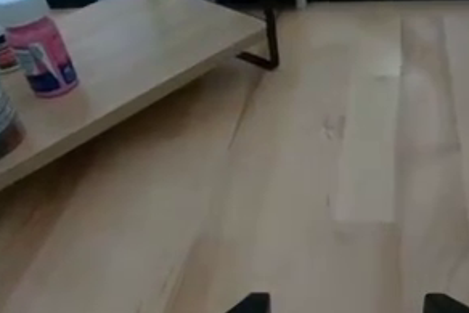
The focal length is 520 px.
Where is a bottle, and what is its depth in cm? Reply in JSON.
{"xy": [16, 2], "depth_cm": 36.1}
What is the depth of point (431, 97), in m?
0.46
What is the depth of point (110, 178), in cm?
40.9
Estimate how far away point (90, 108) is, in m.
0.40
